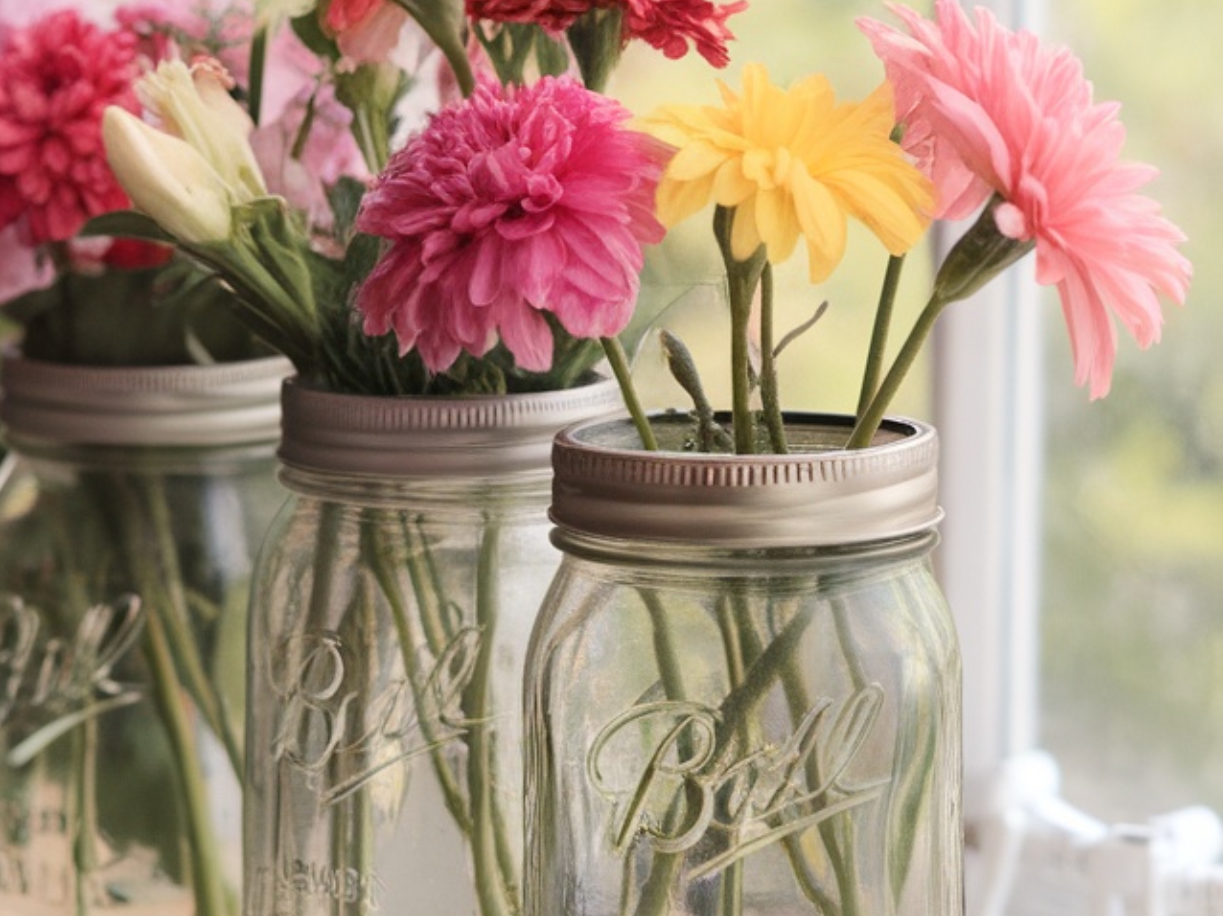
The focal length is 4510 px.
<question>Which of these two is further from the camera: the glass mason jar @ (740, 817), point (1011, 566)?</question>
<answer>point (1011, 566)</answer>
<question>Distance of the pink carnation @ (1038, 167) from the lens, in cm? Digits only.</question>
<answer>79.8</answer>
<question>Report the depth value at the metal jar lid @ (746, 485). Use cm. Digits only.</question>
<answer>81.7</answer>
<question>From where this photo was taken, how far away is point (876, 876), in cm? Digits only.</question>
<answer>83.4</answer>
